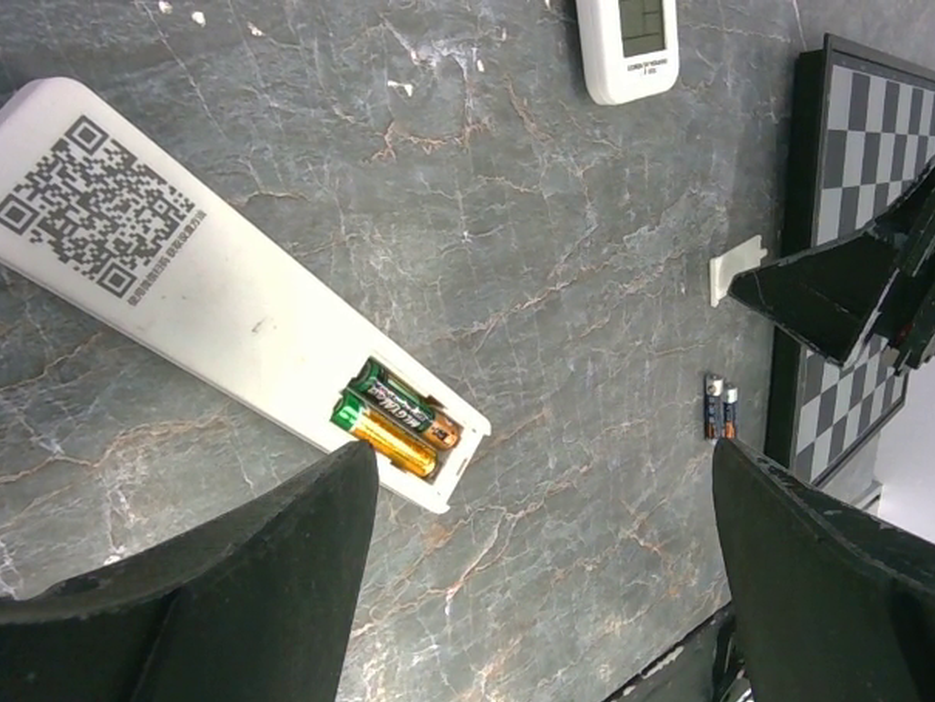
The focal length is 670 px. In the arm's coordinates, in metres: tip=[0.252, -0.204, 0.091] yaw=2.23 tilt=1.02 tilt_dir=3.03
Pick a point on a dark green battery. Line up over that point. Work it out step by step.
Dark green battery: pixel (384, 390)
Spot straight below the gripper: (373, 405)
Offset right in the image ≈ 0.004 m
Offset up in the image ≈ 0.004 m
Image right, in the arm's axes = (cos(yaw), sin(yaw)) = (cos(2.23), sin(2.23)) = (-0.612, 0.790)
Image up, in the arm's axes = (-sin(yaw), cos(yaw)) = (-0.790, -0.612)
Move = offset right · image right + offset up · image up = 0.004 · (-0.612, 0.790) + 0.004 · (-0.790, -0.612) = (-0.006, 0.001) m
New position = tip + move = (0.252, -0.204) + (-0.006, 0.001) = (0.246, -0.203) m
Length of the move = √((-0.006)² + 0.001²) = 0.006 m
Lined up before the move (within 0.02 m)? 0.006 < 0.02, so yes
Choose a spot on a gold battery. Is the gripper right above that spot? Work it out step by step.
Gold battery: pixel (411, 455)
Spot straight below the gripper: (373, 405)
Offset right in the image ≈ 0.014 m
Offset up in the image ≈ -0.018 m
Image right, in the arm's axes = (cos(yaw), sin(yaw)) = (cos(2.23), sin(2.23)) = (-0.612, 0.790)
Image up, in the arm's axes = (-sin(yaw), cos(yaw)) = (-0.790, -0.612)
Move = offset right · image right + offset up · image up = 0.014 · (-0.612, 0.790) + (-0.018) · (-0.790, -0.612) = (0.006, 0.022) m
New position = tip + move = (0.252, -0.204) + (0.006, 0.022) = (0.258, -0.182) m
Length of the move = √(0.006² + 0.022²) = 0.023 m
Lined up (within 0.02 m)? 0.023 ≥ 0.02, so no
